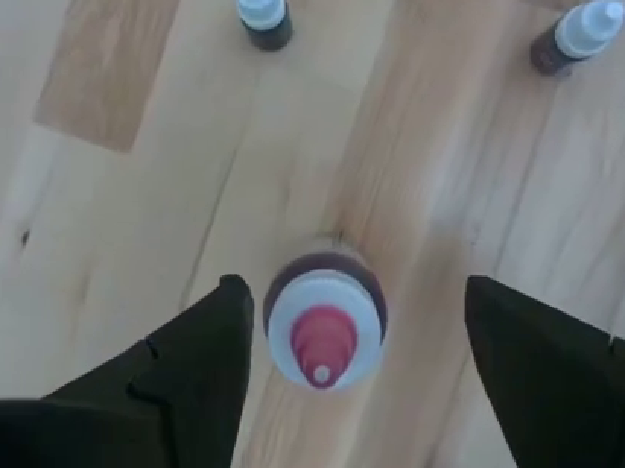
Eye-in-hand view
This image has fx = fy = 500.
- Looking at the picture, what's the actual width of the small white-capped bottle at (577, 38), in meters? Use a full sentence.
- The small white-capped bottle at (577, 38) measures 0.018 meters across.
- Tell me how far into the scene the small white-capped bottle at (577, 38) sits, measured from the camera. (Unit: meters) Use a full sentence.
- Measured from the camera, the small white-capped bottle at (577, 38) is 0.173 meters away.
